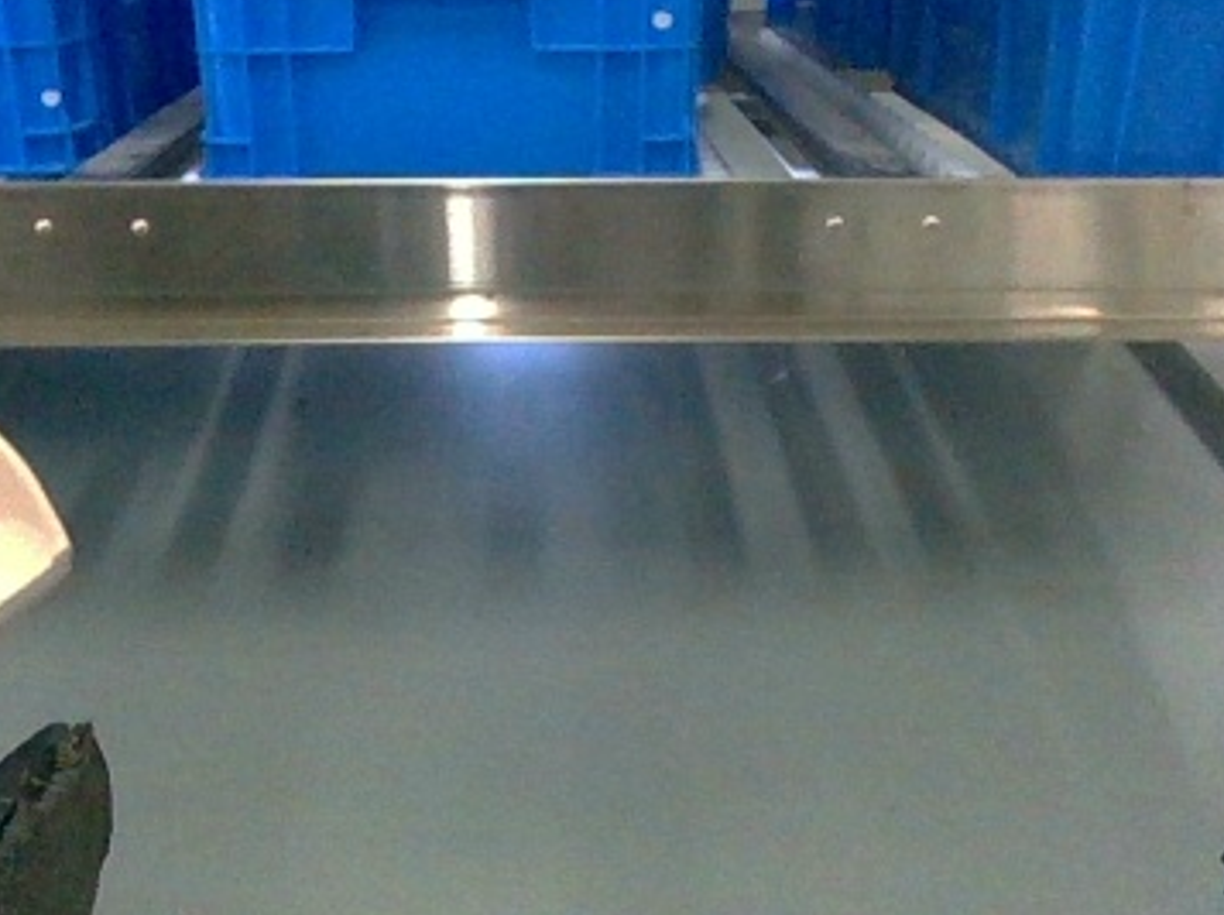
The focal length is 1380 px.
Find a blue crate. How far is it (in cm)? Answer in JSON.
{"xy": [385, 35], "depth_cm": 82.1}
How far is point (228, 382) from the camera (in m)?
1.396
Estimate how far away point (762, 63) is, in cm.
120.0
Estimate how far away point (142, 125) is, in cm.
100.1
